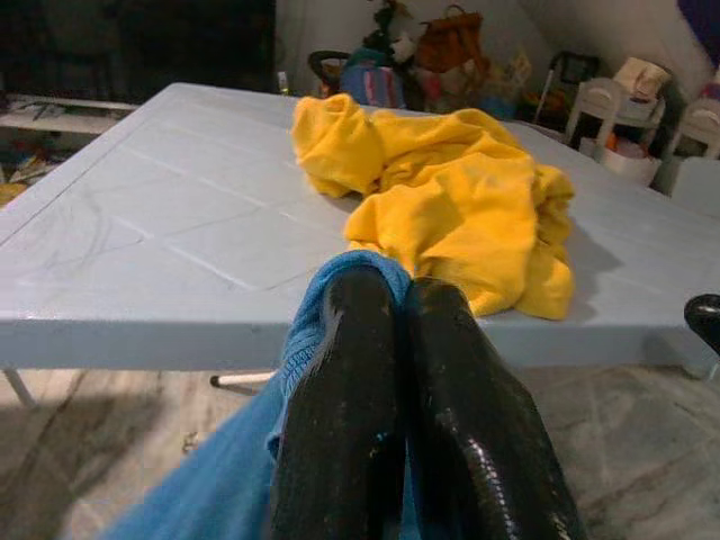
Quick one: depth of point column 217, row 190?
I'd estimate 0.443 metres.
Work out how far point column 316, row 313 is from the camera's viewpoint.
The camera is 0.106 metres from point column 316, row 313.
Estimate the distance that separates point column 217, row 190 and point column 342, row 234.
About 0.136 metres.
Tell me how far into the scene point column 441, row 288 sits, measured from the camera.
I'd say 0.088 metres.
Point column 689, row 375 is how far from the camera?
It's about 1.595 metres away.
Check whether the distance from the camera to point column 342, row 234 is below 0.2 metres. Yes or no?
no
